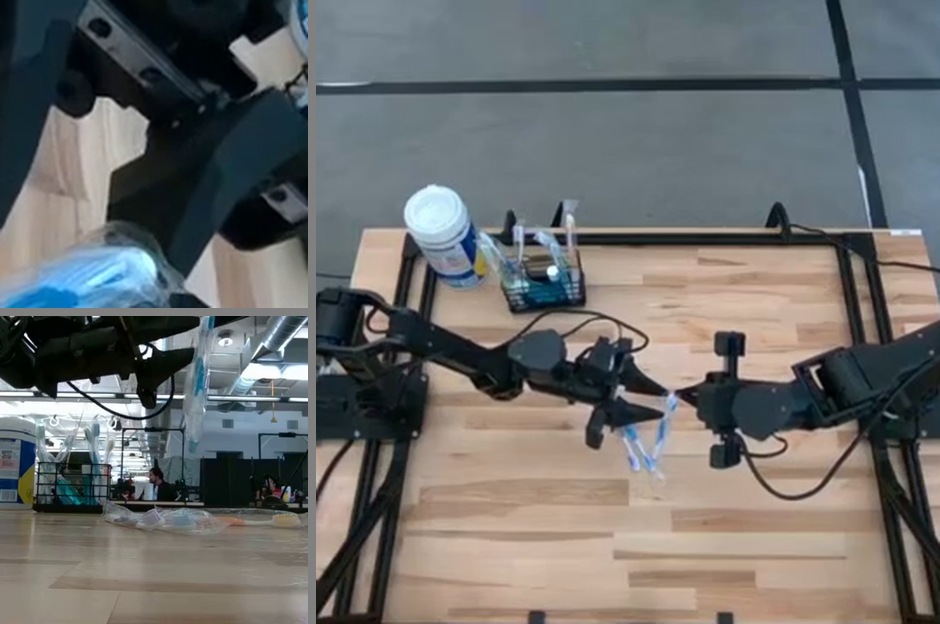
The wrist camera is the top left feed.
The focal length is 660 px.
Query: Camera distance of the surface at (x=84, y=139)? In centimetres, please. Number only.
Result: 45.2
Query: How far into the scene is the surface at (x=247, y=278), counting from the camera? In centimetres, please. Number only.
Result: 45.2
Query: How far is the surface at (x=217, y=121) from where the picture was taken? In centimetres, please. Number only.
Result: 17.9
Query: How far from the camera would you say the surface at (x=107, y=3) is? In centimetres, please. Number only.
Result: 17.9
